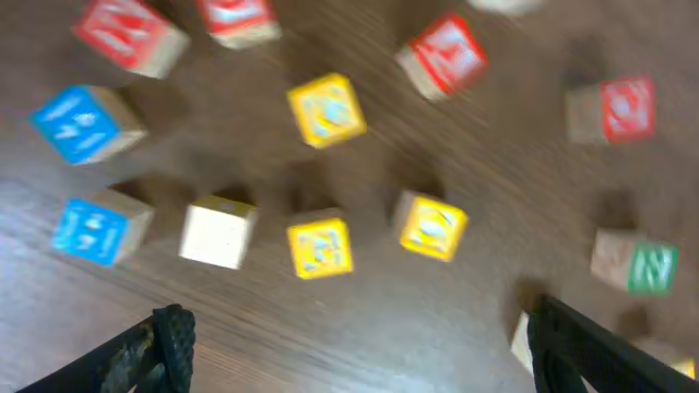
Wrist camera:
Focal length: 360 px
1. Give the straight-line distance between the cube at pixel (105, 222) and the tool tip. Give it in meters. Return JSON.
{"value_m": 0.158}
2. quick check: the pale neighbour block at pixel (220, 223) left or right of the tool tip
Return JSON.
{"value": "left"}
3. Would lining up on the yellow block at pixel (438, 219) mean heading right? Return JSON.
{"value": true}
